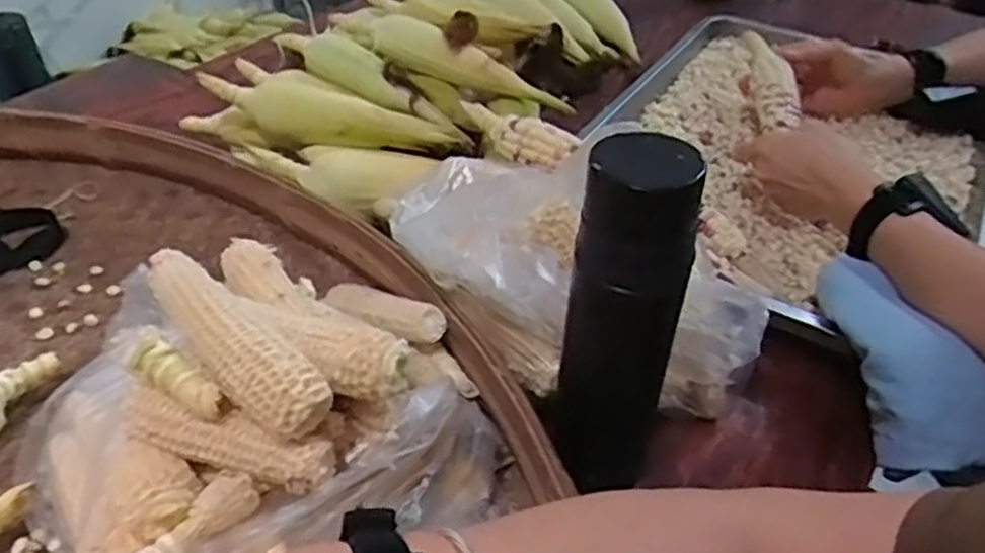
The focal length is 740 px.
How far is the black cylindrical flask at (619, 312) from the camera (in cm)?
43.8
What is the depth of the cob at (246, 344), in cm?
39.7
